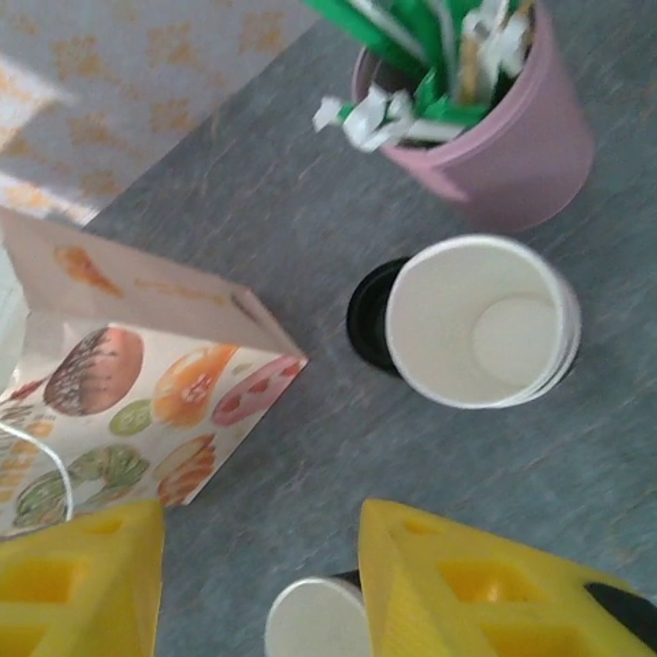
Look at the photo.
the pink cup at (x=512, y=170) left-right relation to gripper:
right
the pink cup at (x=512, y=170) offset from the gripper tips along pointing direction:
0.252 m
